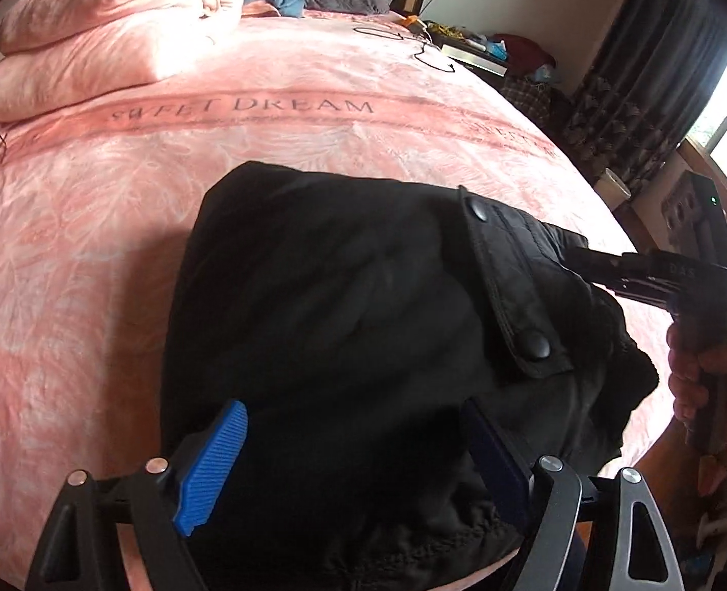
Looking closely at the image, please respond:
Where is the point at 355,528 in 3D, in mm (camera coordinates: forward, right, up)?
(91, -2, -85)

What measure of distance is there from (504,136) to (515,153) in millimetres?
65

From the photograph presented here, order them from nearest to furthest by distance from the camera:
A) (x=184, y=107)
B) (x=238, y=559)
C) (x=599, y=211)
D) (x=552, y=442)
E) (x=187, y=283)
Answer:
(x=238, y=559), (x=552, y=442), (x=187, y=283), (x=184, y=107), (x=599, y=211)

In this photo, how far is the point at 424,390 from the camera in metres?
0.118

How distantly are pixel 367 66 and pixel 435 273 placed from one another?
637 millimetres

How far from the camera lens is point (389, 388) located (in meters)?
0.117

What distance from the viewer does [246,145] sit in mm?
306

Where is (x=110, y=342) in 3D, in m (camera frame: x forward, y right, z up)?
(0.166, -0.179, -0.031)

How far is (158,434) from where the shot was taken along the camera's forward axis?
148 mm

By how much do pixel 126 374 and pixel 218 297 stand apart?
112 millimetres

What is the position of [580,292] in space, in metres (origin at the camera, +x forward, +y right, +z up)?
(0.149, 0.125, 0.004)

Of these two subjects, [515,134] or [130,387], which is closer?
[130,387]

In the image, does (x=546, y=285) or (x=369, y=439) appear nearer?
(x=369, y=439)

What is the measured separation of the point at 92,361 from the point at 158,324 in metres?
0.062

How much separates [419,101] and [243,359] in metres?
0.546

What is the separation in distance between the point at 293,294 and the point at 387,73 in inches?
25.06

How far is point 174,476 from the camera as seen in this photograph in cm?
5.9

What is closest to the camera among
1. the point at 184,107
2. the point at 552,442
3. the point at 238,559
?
the point at 238,559

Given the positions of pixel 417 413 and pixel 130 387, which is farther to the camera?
pixel 130 387

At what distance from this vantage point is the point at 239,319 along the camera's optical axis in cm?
12.2

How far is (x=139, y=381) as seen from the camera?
0.528 ft

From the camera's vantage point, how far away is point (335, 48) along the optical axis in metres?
0.606

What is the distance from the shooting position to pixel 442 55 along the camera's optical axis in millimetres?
852
